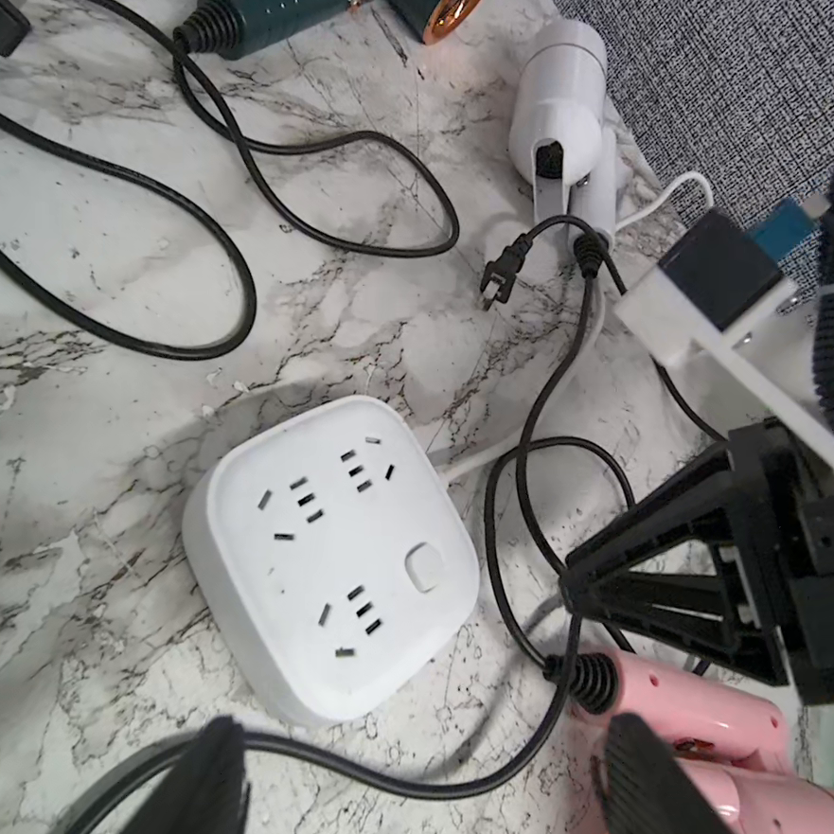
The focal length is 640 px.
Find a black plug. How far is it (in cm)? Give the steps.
Pixel: (499, 272)
Endpoints: (485, 309), (515, 240)
Span in pixels = sqrt((515 - 485)**2 + (309 - 240)**2) = 75 px
Actual span ~ 4.3 cm
Depth = focal length * actual span / span in pixels = 640 * 4.3 / 75 = 36.7 cm
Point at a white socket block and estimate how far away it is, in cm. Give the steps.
Pixel: (328, 541)
Endpoints: (218, 623), (450, 501)
Span in pixels = sqrt((450 - 218)**2 + (623 - 501)**2) = 262 px
Actual span ~ 9.7 cm
Depth = focal length * actual span / span in pixels = 640 * 9.7 / 262 = 23.7 cm
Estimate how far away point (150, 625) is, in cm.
20.5
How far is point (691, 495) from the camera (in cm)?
21.6
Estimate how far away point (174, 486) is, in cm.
22.7
